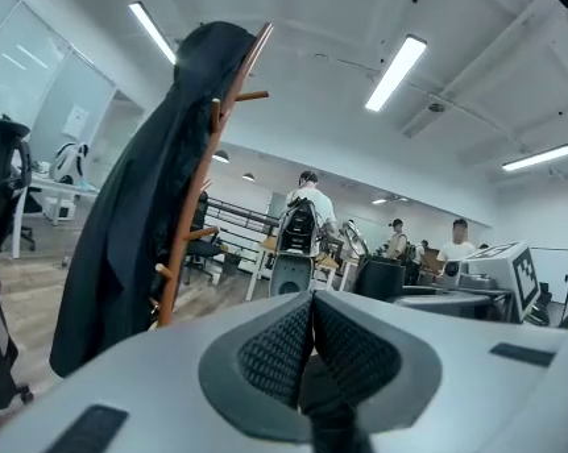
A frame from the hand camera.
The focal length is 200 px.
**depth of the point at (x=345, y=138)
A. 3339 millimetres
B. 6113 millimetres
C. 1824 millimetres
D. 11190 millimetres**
A

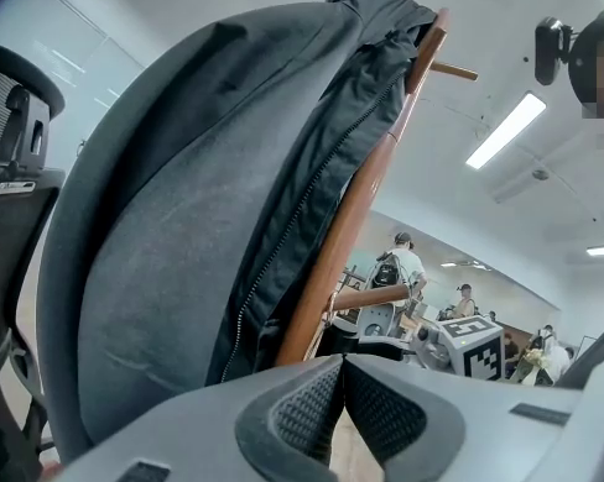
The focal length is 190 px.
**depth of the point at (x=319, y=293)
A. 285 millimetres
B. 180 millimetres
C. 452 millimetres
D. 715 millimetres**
B

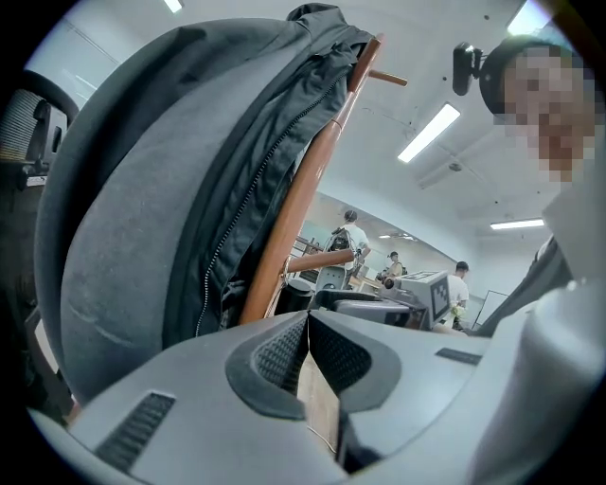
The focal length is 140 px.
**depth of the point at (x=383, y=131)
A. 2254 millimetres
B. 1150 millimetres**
A

